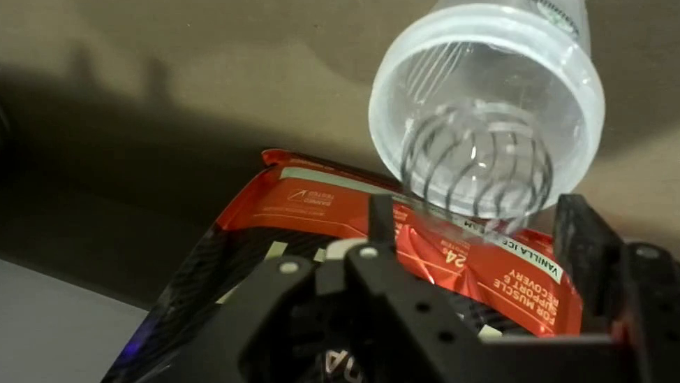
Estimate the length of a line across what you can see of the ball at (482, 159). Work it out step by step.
Physical span: about 6.7 cm
Endpoints: (409, 129), (551, 189)
Apparent span = sqrt((551 - 409)^2 + (189 - 129)^2) = 154 px
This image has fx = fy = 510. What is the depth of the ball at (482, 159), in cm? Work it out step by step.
Distance = focal length * physical span / apparent span = 510 * 6.7 / 154 = 22.2 cm
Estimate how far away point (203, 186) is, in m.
0.530
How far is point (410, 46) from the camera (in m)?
0.188
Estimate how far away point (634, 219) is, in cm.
37.2
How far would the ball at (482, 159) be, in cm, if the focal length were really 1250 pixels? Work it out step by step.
Distance = focal length * physical span / apparent span = 1250 * 6.7 / 154 = 54.4 cm
